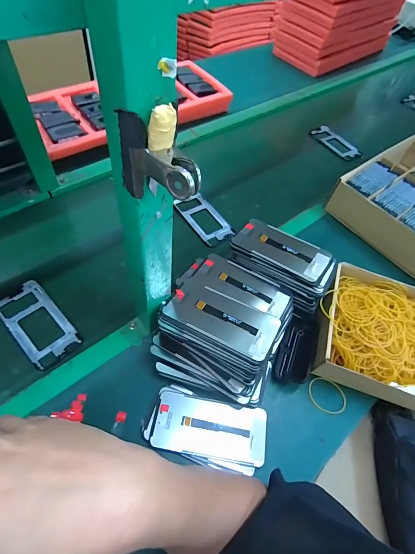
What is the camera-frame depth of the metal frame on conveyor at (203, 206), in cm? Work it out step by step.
Edges: (175, 200), (215, 246)
Actual span across the line of sight ≈ 13.4 cm
Span in the image = √((215 − 175)² + (246 − 200)²) = 61 px
Focal length ≈ 310 px
Depth = focal length × actual span / span in the image = 310 × 13.4 / 61 = 68.1 cm
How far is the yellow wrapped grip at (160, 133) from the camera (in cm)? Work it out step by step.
Edges: (169, 103), (162, 161)
Actual span across the line of sight ≈ 4.1 cm
Span in the image = √((169 − 162)² + (161 − 103)²) = 58 px
Depth = focal length × actual span / span in the image = 310 × 4.1 / 58 = 21.9 cm
